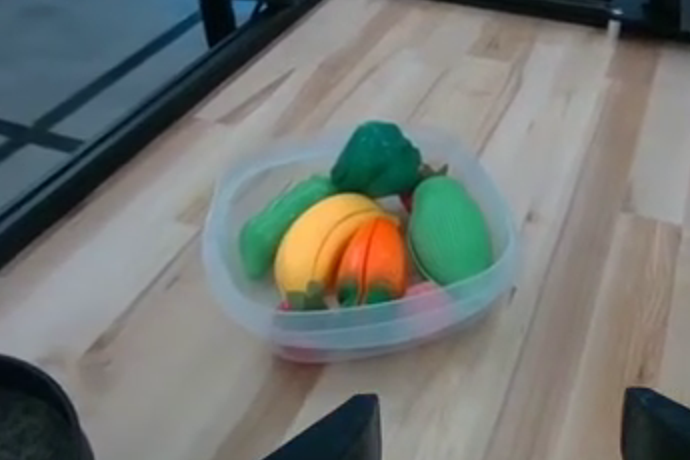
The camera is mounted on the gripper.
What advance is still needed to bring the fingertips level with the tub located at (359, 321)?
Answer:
20.5cm from the fingertips.
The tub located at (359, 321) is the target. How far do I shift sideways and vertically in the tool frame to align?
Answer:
Go 5.0cm to the left and 6.2cm down.
